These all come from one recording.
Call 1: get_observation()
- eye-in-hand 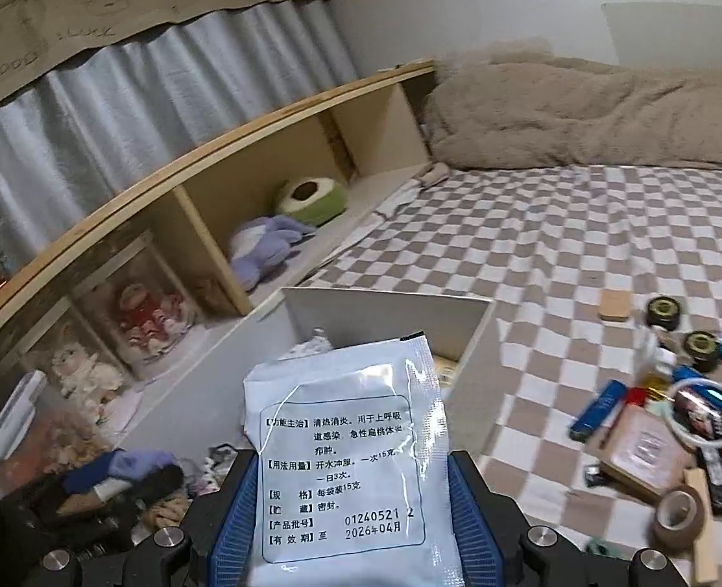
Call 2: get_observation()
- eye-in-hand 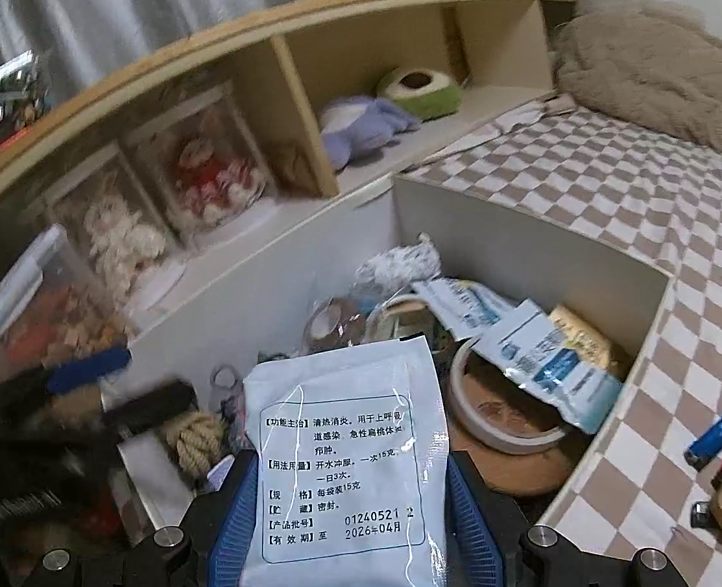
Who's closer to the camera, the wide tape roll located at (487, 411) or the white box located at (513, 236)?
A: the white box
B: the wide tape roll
B
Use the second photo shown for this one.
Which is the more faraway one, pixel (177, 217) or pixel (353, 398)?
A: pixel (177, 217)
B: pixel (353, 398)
A
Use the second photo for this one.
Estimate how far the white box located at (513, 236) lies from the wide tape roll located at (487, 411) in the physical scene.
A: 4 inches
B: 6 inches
B
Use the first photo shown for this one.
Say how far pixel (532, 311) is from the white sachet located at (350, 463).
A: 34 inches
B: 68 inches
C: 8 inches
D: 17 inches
D
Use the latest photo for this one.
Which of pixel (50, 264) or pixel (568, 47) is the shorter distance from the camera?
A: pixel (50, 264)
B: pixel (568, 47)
A
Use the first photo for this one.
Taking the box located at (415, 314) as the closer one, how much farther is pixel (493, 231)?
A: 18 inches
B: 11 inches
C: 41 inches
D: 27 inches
B
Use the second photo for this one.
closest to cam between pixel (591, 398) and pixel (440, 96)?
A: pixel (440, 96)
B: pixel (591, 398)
B
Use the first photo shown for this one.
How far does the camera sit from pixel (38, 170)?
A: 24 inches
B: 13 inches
A
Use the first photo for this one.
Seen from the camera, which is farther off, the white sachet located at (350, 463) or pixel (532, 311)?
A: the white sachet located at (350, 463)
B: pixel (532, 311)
B
